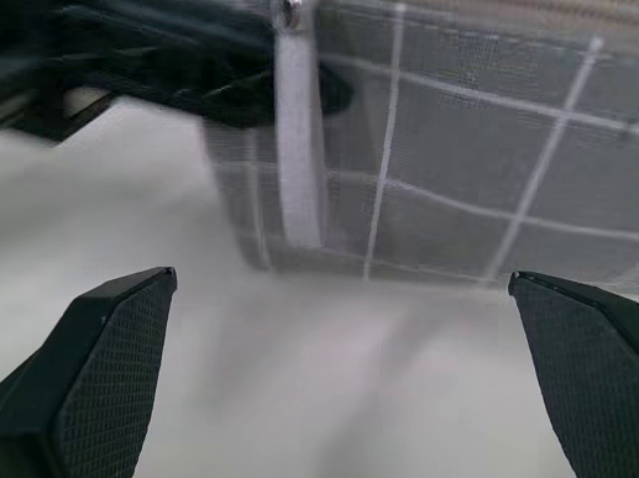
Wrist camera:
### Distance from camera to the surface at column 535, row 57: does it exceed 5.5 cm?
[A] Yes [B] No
A

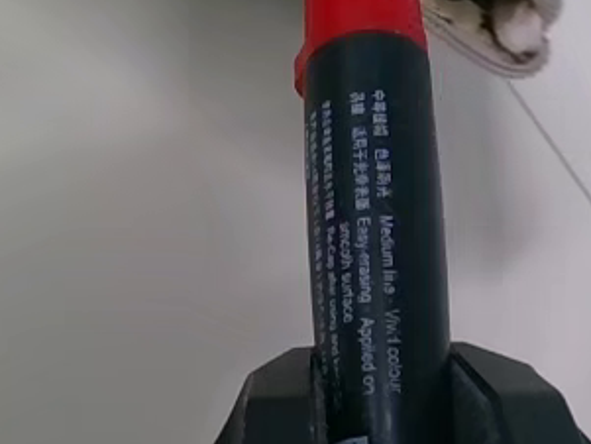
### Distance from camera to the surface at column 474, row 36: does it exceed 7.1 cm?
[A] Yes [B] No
A

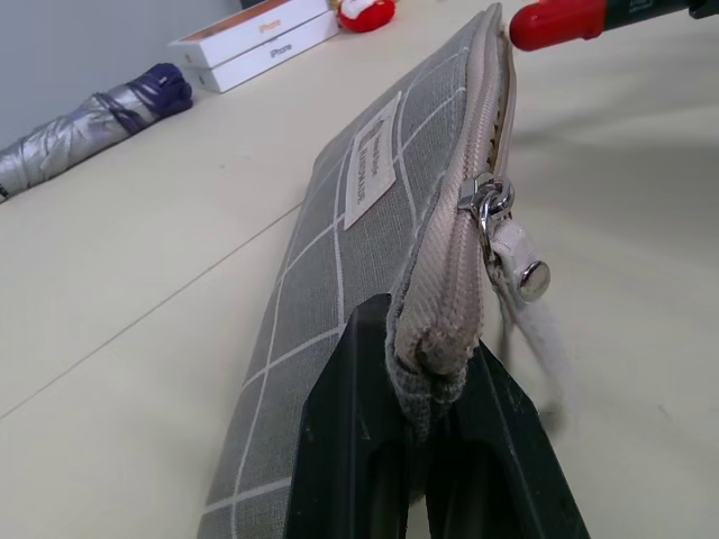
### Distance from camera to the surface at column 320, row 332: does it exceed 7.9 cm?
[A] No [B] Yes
B

